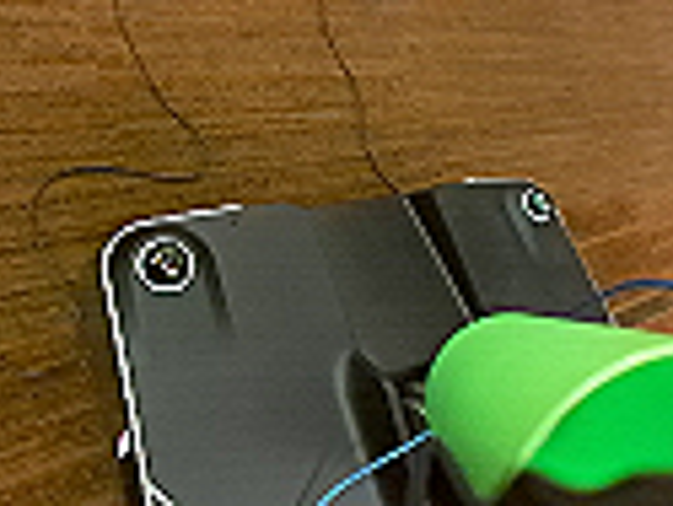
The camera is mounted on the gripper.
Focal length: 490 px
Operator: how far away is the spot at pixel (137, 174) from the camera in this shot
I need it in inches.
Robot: 27.8in.
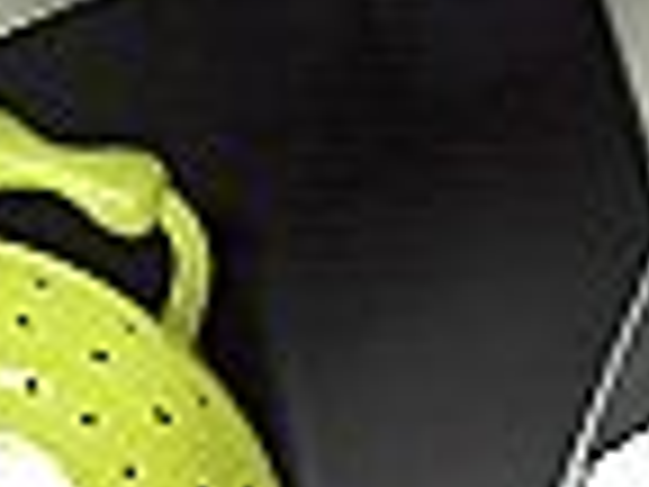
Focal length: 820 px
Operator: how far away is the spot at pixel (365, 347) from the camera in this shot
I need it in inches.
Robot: 16.2in.
